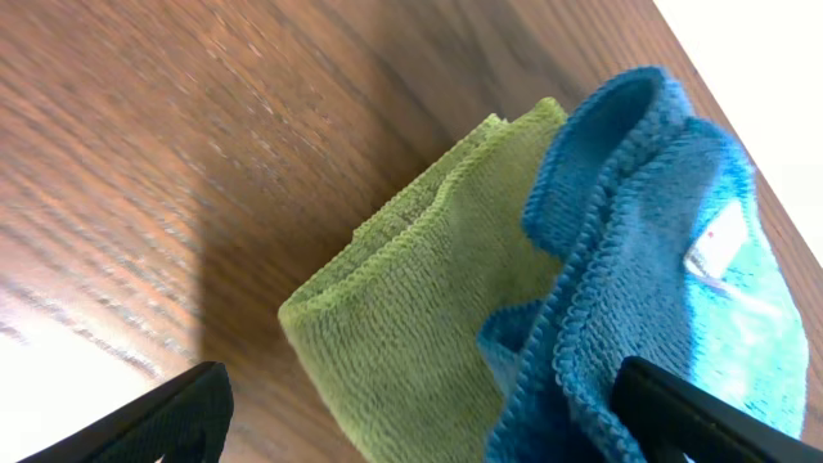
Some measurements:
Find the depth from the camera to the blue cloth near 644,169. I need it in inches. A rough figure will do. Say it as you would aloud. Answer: Four inches.
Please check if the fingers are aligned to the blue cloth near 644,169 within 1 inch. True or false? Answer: False.
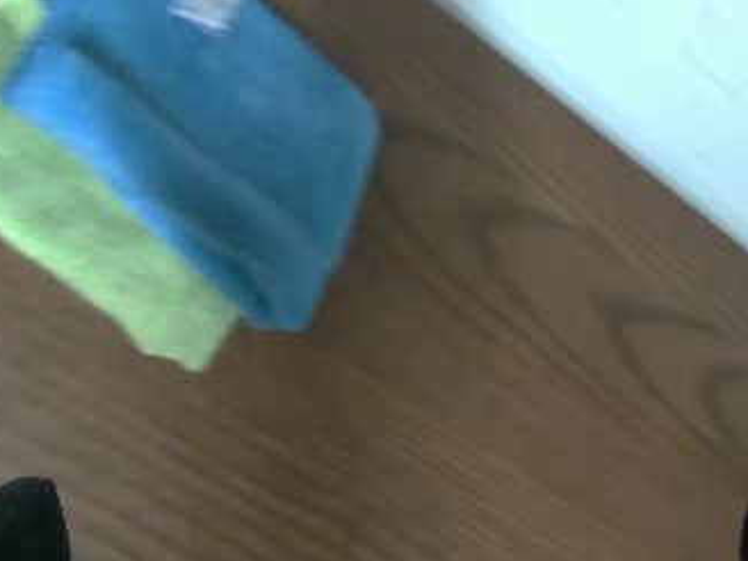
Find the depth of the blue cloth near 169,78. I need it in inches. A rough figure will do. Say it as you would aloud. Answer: Eleven inches.
